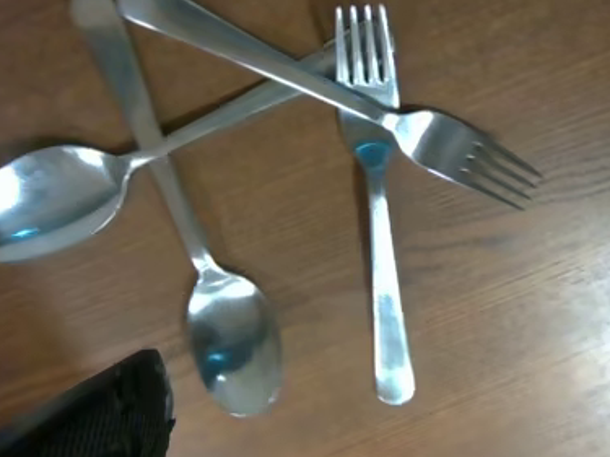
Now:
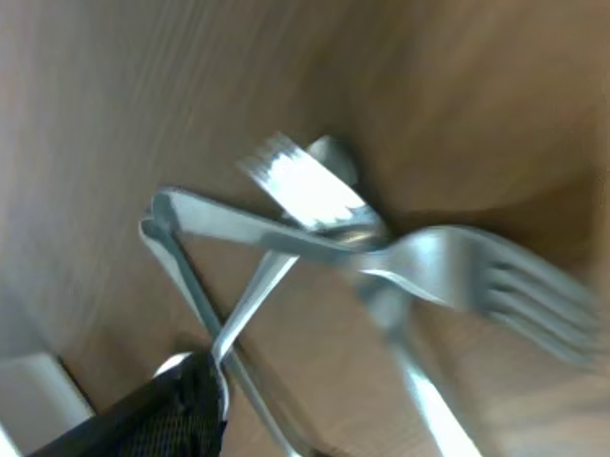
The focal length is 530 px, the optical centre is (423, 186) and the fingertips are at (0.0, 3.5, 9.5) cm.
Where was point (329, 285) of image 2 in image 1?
[318, 126]
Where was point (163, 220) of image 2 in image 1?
[126, 8]
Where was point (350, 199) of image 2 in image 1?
[389, 68]
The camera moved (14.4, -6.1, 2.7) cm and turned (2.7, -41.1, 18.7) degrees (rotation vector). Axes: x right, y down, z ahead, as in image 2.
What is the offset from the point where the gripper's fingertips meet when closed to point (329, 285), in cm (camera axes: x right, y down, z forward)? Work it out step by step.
Match in image 1: (318, 126)
Lens distortion: small
Without the rotation = (318, 126) rotated by (-2.7, 41.1, -18.7) degrees = (707, 118)
Parallax in x = 707 - 329 = 378 px
Pixels from centre = 707 - 423 = 284 px
Depth = (focal length × move right - pixels from centre × move ahead) / parallax = (530 × 14.4 - 284 × 2.7) / 378 = (7632 - 766.8) / 378 = 6865.2 / 378 = 18.2 cm
Right of the camera = (x - centre x) × depth / focal length = (329 - 423) × 18.2 / 530 = -3.2 cm
Down from the camera = (y - centre y) × depth / focal length = (285 - 186) × 18.2 / 530 = 3.4 cm
Offset = (right, down, depth) - fingertips = (-3.2, 3.4, 18.2) - (0.0, 3.5, 9.5) = (-3.2, -0.1, 8.7) cm
Is that point where the fingertips would close? no
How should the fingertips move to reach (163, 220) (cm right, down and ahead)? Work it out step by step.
Match in image 1: (126, 8)
Lens distortion: small
Without the rotation = (126, 8) rotated by (-2.7, 41.1, -18.7) degrees = (498, 89)
Parallax in x = 498 - 163 = 335 px
Pixels from centre = 498 - 423 = 75 px
Depth = (focal length × move right - pixels from centre × move ahead) / parallax = (530 × 14.4 - 75 × 2.7) / 335 = (7632 - 202.5) / 335 = 7429.5 / 335 = 22.2 cm
Right of the camera = (x - centre x) × depth / focal length = (163 - 423) × 22.2 / 530 = -10.9 cm
Down from the camera = (y - centre y) × depth / focal length = (220 - 186) × 22.2 / 530 = 1.4 cm
Offset = (right, down, depth) - fingertips = (-10.9, 1.4, 22.2) - (0.0, 3.5, 9.5) = (-10.9, -2.1, 12.7) cm
Is that point where the fingertips would close? no
